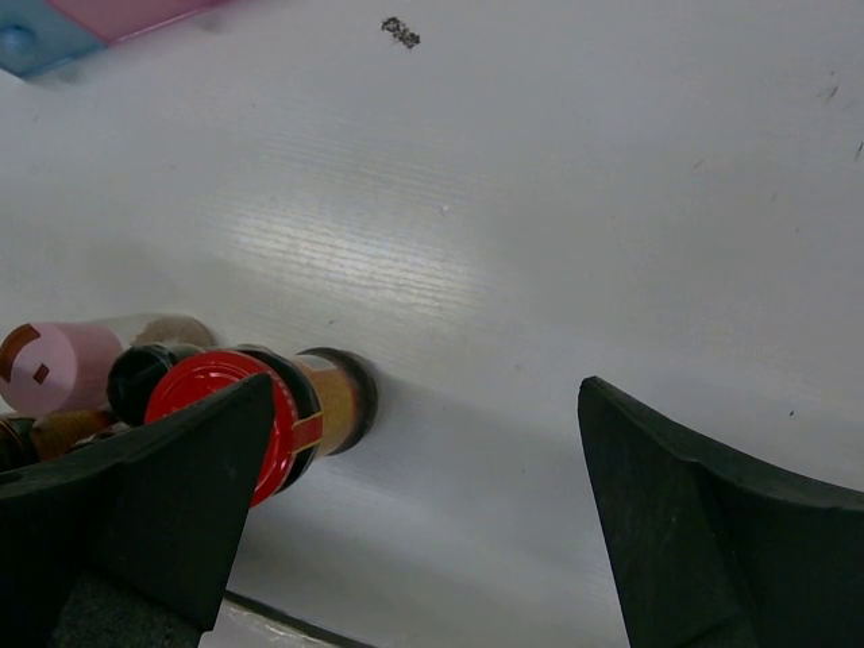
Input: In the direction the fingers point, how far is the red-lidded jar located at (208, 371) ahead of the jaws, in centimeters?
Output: 4.0 centimeters
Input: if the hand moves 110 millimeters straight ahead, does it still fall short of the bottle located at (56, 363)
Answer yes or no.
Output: no
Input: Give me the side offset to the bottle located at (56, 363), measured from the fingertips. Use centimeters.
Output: left: 18.4 centimeters
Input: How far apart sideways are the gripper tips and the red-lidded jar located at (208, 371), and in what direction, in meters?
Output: left: 0.090 meters
